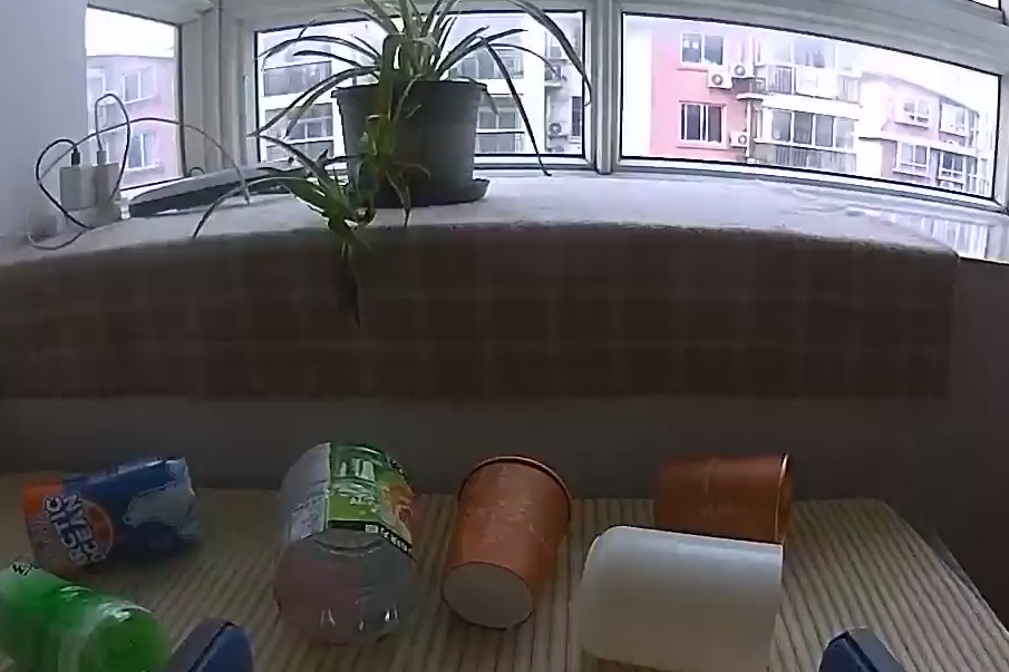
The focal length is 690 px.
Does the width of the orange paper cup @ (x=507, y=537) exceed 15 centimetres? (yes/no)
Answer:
No.
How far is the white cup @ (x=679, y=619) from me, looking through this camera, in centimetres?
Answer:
31.0 centimetres from the camera.
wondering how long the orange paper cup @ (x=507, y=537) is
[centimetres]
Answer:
Looks like 10.3 centimetres.
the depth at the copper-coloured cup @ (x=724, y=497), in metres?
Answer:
Close to 0.417 metres.
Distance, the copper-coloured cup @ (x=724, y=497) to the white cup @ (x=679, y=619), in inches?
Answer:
Roughly 5.0 inches in a straight line.
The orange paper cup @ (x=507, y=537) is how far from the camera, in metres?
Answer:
I'd say 0.367 metres.
